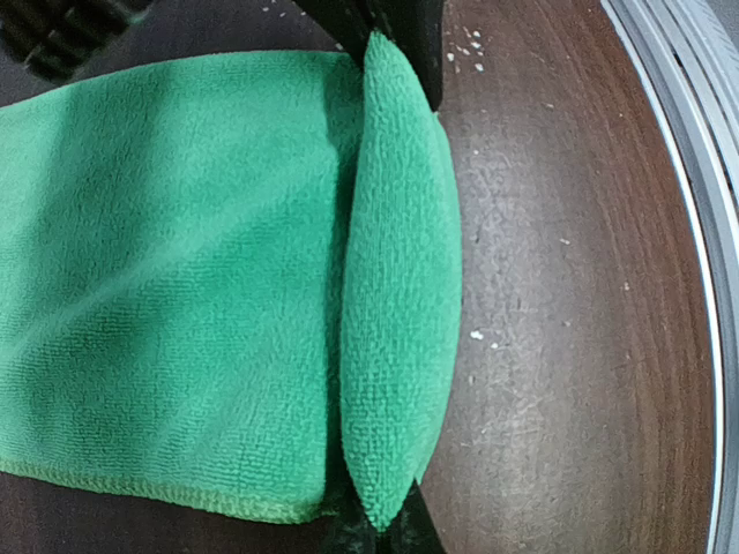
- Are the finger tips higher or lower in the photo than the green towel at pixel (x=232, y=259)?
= lower
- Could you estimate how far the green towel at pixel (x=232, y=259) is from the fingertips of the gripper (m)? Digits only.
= 0.075
